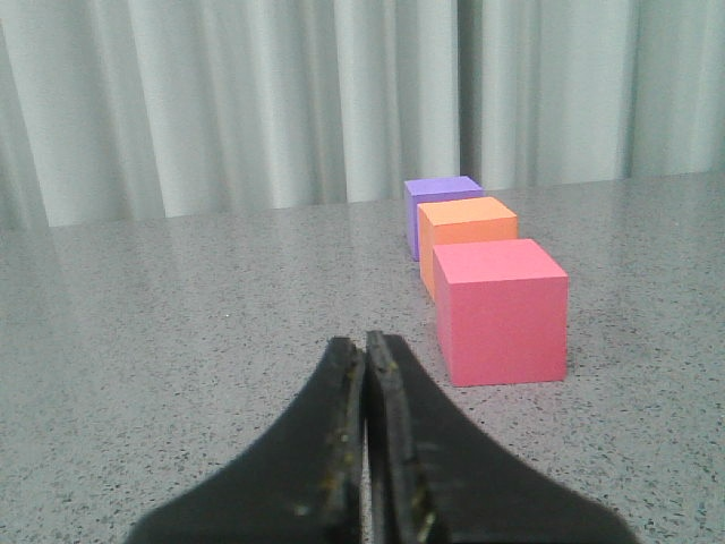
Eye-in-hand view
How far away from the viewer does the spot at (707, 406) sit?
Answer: 270 mm
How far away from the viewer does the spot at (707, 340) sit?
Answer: 328 mm
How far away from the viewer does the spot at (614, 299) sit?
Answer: 389 mm
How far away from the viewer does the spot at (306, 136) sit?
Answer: 720 mm
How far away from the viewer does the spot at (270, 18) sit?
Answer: 651 mm
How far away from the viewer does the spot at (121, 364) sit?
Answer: 353 mm
